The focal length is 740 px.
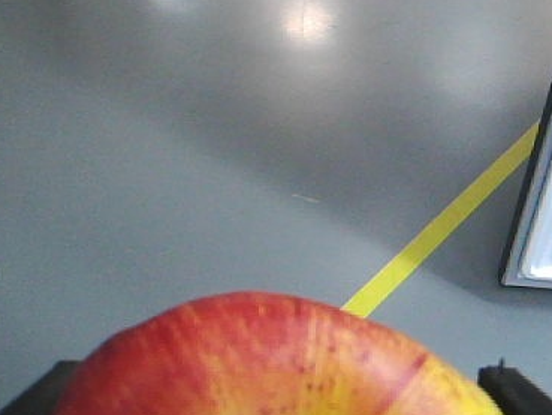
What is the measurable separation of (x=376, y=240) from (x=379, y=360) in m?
1.612

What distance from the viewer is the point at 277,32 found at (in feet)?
8.211

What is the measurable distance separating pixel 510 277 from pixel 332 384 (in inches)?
57.74

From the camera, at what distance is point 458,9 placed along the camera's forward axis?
264.1 cm

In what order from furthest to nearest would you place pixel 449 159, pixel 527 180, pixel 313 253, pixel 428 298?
1. pixel 449 159
2. pixel 313 253
3. pixel 428 298
4. pixel 527 180

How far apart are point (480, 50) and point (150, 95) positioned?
1.074 meters

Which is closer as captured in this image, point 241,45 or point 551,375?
point 551,375

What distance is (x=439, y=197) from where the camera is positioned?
1815mm

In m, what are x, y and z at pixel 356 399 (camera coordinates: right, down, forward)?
(0.010, 0.024, 0.092)

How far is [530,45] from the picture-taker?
243.2 centimetres

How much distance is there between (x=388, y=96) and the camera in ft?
7.187

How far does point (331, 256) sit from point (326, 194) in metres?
0.228

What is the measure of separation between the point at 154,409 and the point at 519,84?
2.308 m

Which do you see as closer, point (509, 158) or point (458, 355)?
point (458, 355)

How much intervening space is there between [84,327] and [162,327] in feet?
4.803

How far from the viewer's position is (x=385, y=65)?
233.4 cm

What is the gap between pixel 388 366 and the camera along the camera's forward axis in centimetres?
9.5

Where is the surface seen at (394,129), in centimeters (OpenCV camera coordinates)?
(32.8, -21.6, 205.0)

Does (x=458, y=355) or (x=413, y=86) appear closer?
(x=458, y=355)

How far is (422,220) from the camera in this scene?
1.745 metres

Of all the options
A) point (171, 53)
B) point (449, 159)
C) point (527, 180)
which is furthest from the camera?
point (171, 53)

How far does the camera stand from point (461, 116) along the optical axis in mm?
2104

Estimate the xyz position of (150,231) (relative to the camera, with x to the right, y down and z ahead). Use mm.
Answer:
(-293, 56, 1722)
